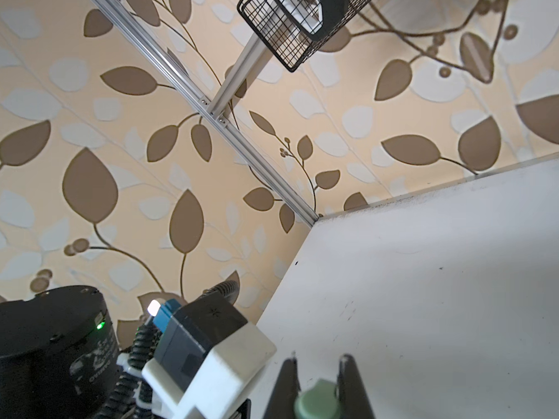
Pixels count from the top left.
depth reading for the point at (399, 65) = 43.5 cm.
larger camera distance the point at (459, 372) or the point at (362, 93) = The point at (362, 93).
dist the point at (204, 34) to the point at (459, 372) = 73.7 cm.
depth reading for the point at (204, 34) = 65.0 cm.
